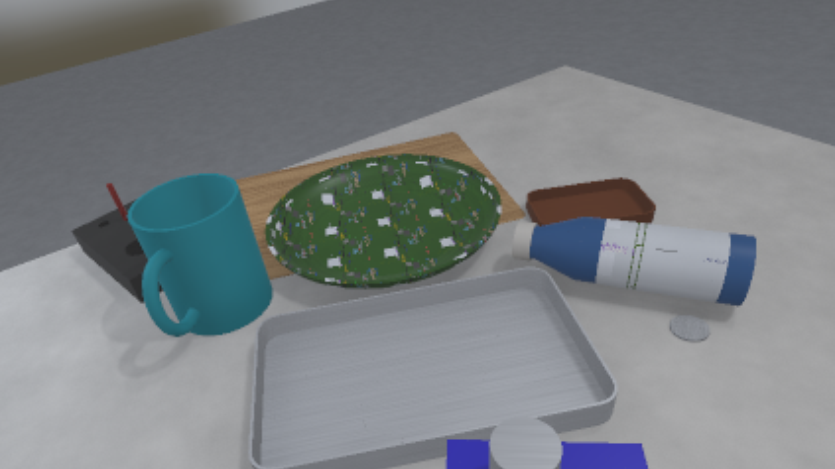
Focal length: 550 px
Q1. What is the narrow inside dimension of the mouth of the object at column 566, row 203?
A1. roughly 60 mm

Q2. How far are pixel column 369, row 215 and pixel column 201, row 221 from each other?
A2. roughly 194 mm

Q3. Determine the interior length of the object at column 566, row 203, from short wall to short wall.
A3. roughly 97 mm

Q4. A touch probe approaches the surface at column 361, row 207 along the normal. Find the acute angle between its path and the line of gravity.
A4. roughly 1 degree

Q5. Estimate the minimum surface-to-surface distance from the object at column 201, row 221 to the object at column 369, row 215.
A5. roughly 10 mm

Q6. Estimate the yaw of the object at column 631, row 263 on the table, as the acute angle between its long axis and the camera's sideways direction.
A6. roughly 21 degrees

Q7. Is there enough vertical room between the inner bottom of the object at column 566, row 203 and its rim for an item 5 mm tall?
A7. yes

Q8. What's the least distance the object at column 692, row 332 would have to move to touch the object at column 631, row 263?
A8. roughly 12 mm

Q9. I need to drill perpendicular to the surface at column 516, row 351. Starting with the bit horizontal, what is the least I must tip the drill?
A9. roughly 90 degrees

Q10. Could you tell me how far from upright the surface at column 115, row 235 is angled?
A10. roughly 89 degrees

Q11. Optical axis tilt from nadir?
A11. roughly 56 degrees

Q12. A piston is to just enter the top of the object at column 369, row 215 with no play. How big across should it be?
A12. roughly 204 mm

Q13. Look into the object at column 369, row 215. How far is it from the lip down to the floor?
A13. roughly 23 mm

